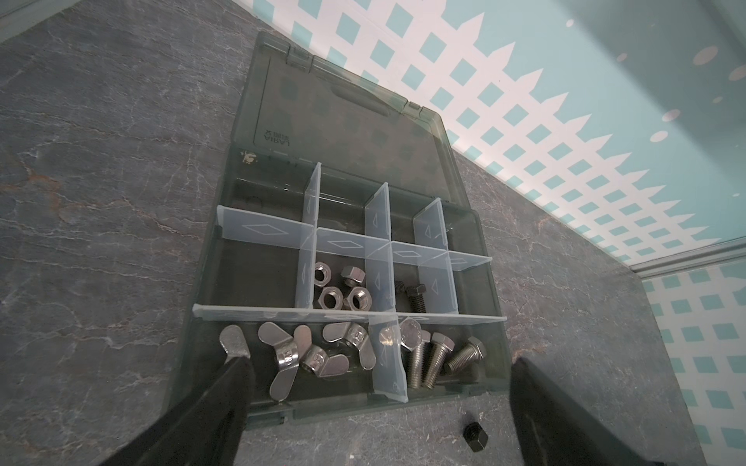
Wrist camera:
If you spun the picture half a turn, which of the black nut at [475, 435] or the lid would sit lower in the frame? The lid
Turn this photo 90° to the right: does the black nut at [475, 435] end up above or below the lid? Below
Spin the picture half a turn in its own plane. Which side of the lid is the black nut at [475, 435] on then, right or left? Left
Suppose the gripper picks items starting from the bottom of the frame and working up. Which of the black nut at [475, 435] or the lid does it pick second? The lid
